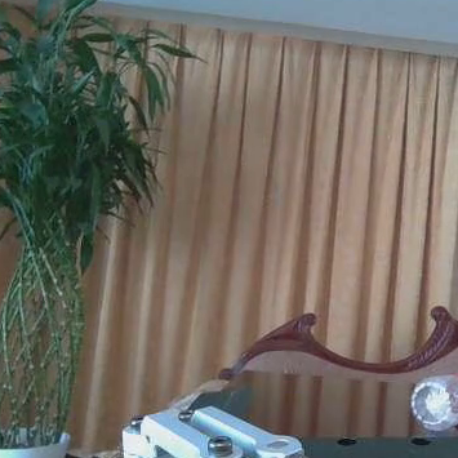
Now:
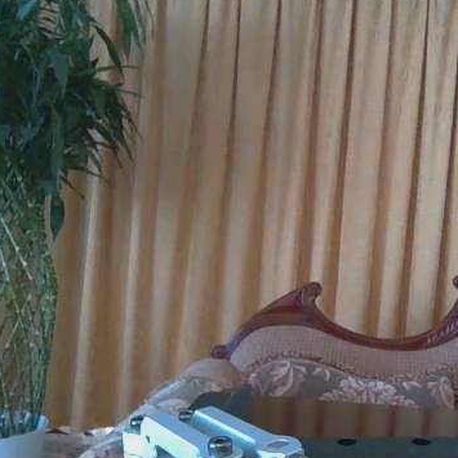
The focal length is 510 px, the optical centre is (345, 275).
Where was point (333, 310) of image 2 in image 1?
[325, 340]
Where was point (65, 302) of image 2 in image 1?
[88, 331]
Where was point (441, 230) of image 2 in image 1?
[421, 270]
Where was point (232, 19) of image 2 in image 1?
[240, 89]
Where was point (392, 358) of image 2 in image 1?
[378, 379]
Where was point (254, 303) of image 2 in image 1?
[254, 335]
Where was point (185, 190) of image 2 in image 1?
[194, 233]
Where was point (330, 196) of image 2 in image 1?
[323, 240]
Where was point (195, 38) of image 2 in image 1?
[207, 103]
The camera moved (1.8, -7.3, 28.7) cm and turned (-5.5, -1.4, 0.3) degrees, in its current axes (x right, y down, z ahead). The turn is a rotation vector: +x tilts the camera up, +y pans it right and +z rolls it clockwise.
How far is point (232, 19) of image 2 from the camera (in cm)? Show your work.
Same point in image 1: (240, 89)
Lens distortion: small
Corrected for the turn = (240, 89) rotated by (5.5, 1.4, -0.3) degrees = (248, 33)
Disparity in x = 248 − 232 = 16 px
Pixels from centre = 248 − 345 = -97 px
Depth = (focal length × move right − pixels from centre × move ahead) / disparity = (510 × 1.8 − (-97) × 28.7) / 16 = (918 − (-2783.9)) / 16 = 3701.9 / 16 = 231.4 cm
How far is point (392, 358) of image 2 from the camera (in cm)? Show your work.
Same point in image 1: (378, 379)
Lens distortion: small
Corrected for the turn = (378, 379) rotated by (5.5, 1.4, -0.3) degrees = (390, 329)
Disparity in y = 329 − 358 = -29 px
Pixels from centre = 329 − 275 = 54 px
Depth = (focal length × move down − pixels from centre × move ahead) / disparity = (510 × (-7.3) − 54 × 28.7) / (-29) = (-3723 − 1549.8) / (-29) = -5272.8 / (-29) = 181.8 cm
